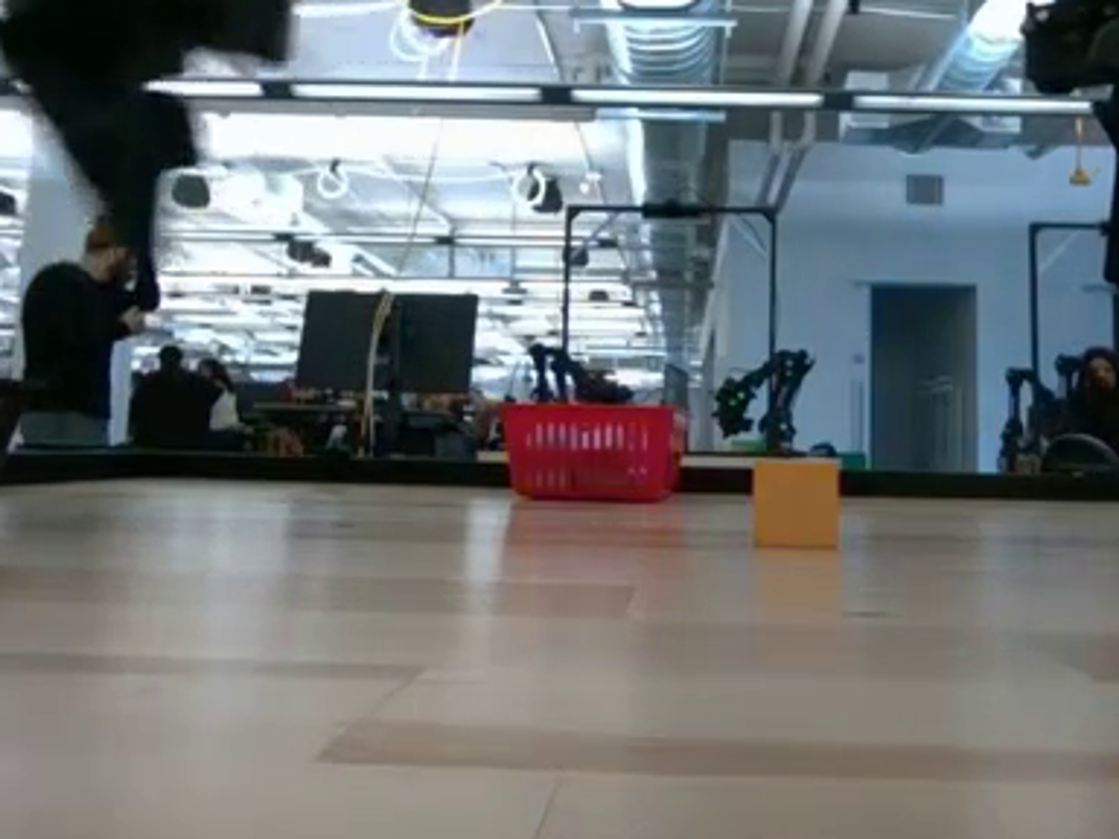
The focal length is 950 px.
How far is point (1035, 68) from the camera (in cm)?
45.1
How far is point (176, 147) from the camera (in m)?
0.442
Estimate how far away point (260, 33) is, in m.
0.425
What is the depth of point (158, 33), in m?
0.364
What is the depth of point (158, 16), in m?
0.359
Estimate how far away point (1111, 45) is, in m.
0.367
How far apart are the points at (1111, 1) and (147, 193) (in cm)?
43.6
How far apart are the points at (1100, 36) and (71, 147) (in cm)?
39.5
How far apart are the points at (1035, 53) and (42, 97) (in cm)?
42.0
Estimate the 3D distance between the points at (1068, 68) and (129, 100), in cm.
41.1
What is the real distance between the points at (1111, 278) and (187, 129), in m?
0.427
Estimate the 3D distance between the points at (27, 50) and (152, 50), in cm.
4.1
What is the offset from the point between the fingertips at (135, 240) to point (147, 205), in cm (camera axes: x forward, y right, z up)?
2.8, -1.1, 1.9
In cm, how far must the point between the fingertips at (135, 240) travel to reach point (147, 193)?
4.1
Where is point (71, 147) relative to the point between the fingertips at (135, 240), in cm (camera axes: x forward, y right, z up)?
-3.3, -0.6, 3.1
